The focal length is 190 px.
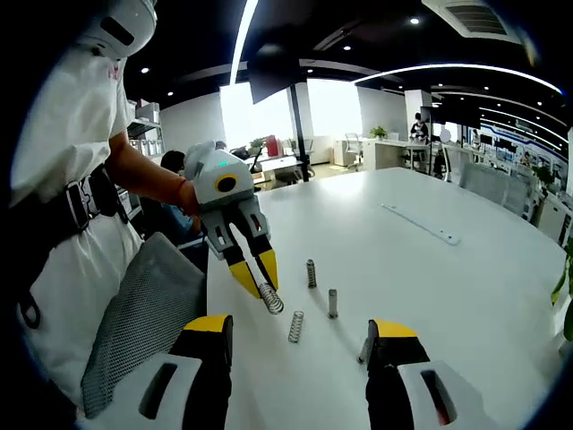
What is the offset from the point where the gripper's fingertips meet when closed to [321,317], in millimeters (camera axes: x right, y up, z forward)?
(39, -79, 150)

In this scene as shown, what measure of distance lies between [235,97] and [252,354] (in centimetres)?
465.2

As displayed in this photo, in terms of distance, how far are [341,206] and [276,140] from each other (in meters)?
2.06

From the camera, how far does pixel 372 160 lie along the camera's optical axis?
3.71 meters

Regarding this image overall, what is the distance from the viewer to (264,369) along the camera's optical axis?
205mm

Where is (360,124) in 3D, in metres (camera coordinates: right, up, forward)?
(1.827, 2.914, 4.494)

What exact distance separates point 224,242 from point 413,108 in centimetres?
637.1

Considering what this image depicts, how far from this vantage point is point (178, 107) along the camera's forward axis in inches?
122.35

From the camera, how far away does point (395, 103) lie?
4370 millimetres

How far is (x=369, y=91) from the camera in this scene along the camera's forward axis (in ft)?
13.46

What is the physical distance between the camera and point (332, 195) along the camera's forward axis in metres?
0.73

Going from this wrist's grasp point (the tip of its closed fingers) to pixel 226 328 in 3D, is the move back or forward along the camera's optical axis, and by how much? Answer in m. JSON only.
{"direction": "back", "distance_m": 0.040}

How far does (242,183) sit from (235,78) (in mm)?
4726

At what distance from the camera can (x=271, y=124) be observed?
153.96 inches

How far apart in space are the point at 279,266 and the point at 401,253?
0.899 feet

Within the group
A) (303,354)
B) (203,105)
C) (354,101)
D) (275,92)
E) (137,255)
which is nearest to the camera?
(303,354)

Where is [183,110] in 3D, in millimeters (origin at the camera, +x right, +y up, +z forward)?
(-2560, 2709, 3175)

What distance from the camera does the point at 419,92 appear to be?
354.8cm

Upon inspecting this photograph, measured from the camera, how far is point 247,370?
0.20 m

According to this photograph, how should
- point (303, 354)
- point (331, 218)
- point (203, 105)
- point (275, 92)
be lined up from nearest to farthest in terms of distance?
point (303, 354)
point (331, 218)
point (275, 92)
point (203, 105)

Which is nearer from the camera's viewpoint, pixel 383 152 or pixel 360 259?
pixel 360 259

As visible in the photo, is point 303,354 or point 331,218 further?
point 331,218

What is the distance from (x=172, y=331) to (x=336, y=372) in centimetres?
25.2

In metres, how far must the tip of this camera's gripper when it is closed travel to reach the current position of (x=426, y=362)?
0.09

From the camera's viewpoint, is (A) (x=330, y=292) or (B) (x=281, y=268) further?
(B) (x=281, y=268)

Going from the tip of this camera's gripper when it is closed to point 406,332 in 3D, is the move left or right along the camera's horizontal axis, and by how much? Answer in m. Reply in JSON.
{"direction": "right", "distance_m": 0.053}

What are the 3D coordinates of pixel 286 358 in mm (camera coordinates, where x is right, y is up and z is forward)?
(-12, -180, 219)
